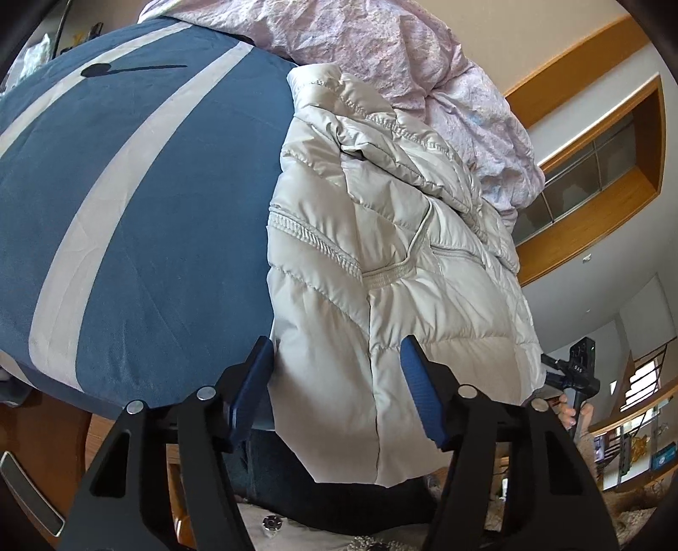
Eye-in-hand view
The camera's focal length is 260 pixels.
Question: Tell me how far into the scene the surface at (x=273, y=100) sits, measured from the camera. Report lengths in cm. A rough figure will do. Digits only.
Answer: 25

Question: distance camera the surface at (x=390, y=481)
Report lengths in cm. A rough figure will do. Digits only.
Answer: 10

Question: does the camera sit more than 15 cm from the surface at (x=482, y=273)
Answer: yes

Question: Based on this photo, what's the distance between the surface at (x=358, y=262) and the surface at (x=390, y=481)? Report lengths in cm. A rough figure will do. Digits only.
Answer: 12

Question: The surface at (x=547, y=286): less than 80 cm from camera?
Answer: no

